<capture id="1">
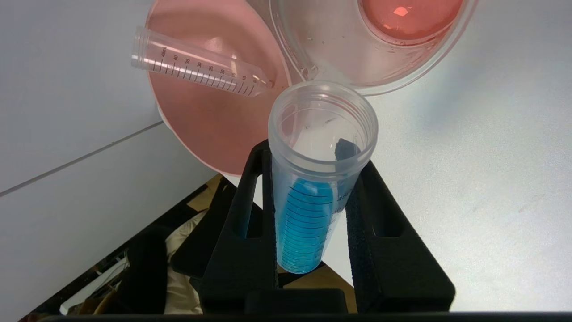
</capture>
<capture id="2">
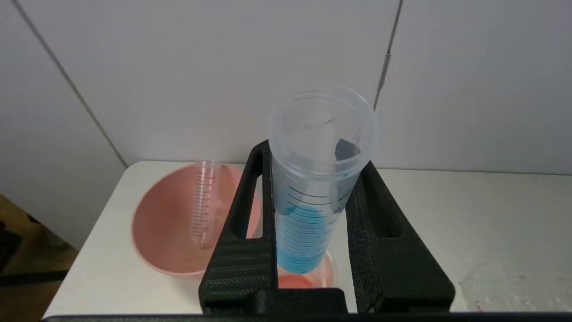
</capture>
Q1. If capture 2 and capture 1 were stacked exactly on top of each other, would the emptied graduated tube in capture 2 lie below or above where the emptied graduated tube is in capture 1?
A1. below

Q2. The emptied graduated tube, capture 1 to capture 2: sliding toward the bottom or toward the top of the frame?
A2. toward the bottom

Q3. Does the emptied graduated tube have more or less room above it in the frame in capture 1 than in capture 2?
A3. less

